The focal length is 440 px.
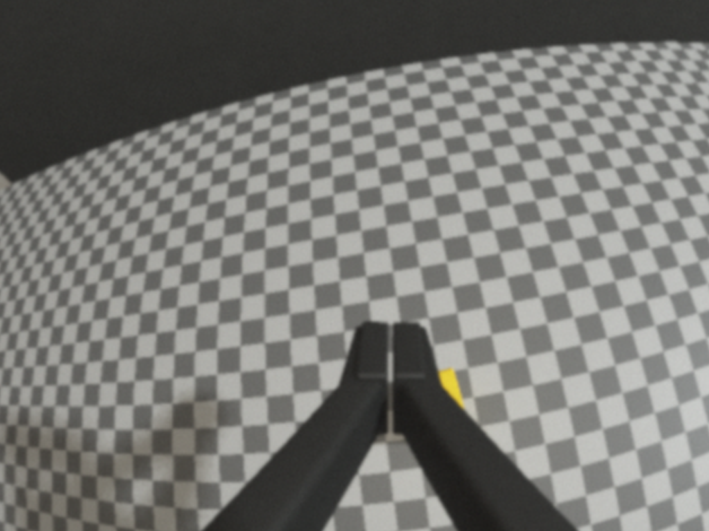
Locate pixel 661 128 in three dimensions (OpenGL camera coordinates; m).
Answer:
(0.207, 0.093, -0.240)

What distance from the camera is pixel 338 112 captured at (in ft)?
0.979

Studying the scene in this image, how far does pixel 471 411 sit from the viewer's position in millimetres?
193

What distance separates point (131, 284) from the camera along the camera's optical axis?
26.8cm

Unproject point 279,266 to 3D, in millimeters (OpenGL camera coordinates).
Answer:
(-43, -1, -250)

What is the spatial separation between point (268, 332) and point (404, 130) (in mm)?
154

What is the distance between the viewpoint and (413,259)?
235mm

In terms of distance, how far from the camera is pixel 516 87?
0.913ft

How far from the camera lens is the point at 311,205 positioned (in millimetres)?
265

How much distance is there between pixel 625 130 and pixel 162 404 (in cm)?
33.2

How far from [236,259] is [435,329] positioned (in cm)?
12.4

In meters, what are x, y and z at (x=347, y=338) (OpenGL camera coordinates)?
(-0.004, -0.037, -0.222)

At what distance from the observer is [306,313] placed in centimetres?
23.4

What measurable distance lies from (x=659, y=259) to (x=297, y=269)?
0.204 meters

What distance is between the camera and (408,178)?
0.852ft

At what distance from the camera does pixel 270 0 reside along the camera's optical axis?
495 mm
